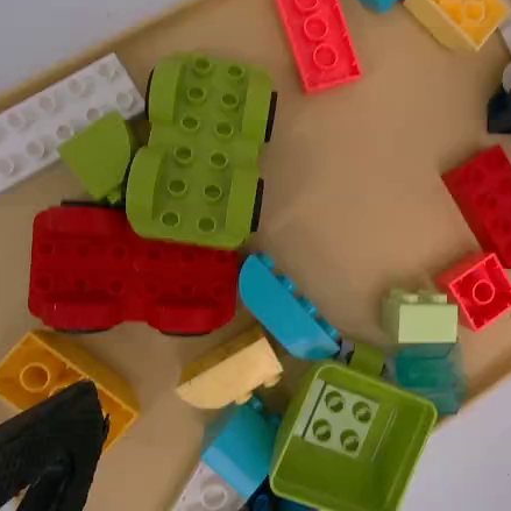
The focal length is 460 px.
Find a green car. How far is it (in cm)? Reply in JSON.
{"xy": [197, 151], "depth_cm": 21.3}
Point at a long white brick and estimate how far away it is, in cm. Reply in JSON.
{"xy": [42, 127], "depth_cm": 22.1}
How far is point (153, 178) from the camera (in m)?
0.20
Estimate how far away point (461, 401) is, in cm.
26.3
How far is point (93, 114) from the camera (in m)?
0.22
